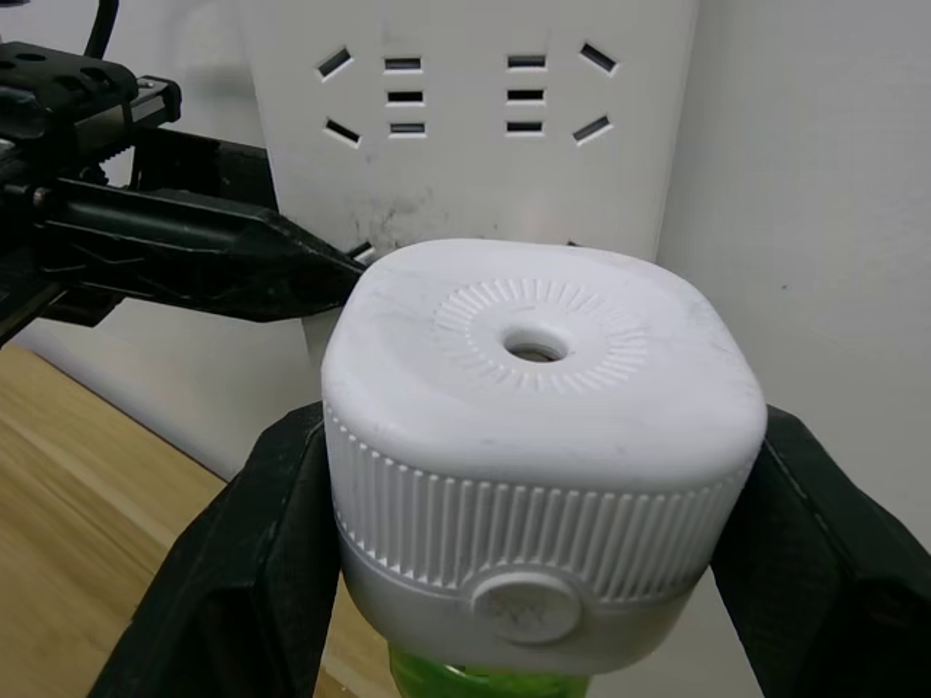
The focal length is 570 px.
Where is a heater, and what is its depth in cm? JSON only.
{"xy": [540, 438], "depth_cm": 6.1}
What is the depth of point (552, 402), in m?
0.066
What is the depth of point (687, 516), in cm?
6.5
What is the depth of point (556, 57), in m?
0.104
